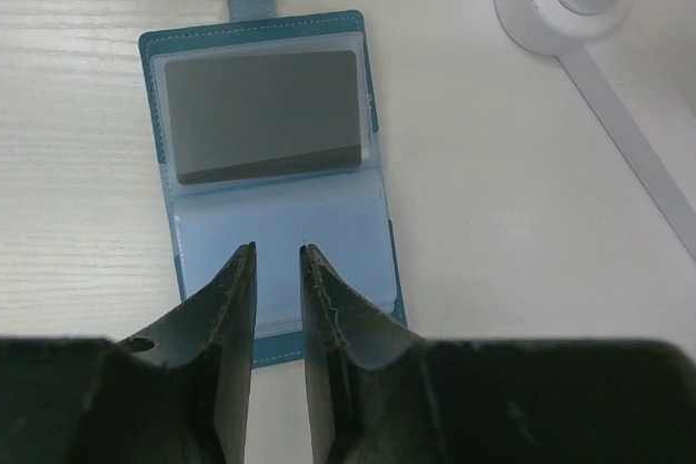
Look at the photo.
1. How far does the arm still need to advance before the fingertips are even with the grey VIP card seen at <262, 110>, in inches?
Looks like 3.3 in.
